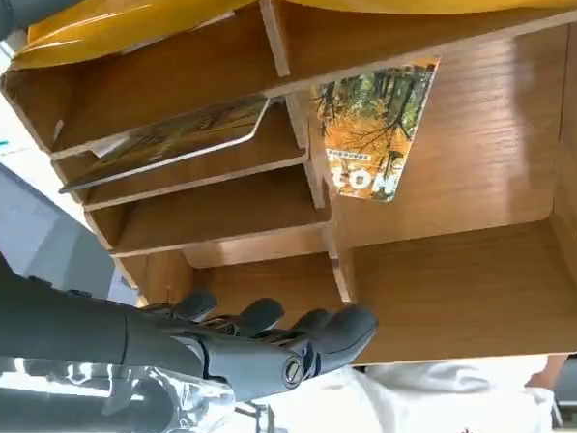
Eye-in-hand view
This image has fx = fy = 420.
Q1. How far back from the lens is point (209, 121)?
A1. Approx. 5.0 in.

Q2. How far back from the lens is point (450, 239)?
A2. Approx. 8.6 in.

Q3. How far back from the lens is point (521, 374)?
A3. Approx. 30.5 in.

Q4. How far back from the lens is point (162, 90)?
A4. Approx. 5.9 in.

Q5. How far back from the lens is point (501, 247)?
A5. Approx. 8.2 in.

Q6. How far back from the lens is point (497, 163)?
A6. Approx. 7.5 in.

